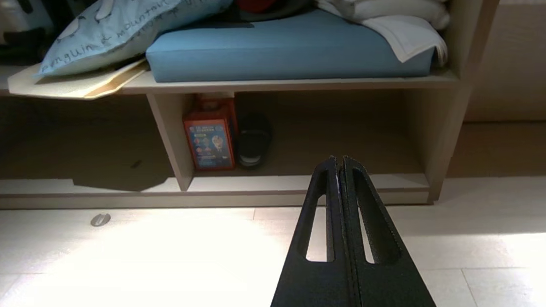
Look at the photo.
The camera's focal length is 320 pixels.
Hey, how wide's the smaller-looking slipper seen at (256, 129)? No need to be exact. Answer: roughly 11 cm
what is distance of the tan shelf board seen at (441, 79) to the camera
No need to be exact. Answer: roughly 81 cm
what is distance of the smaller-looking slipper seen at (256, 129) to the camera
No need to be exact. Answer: roughly 116 cm
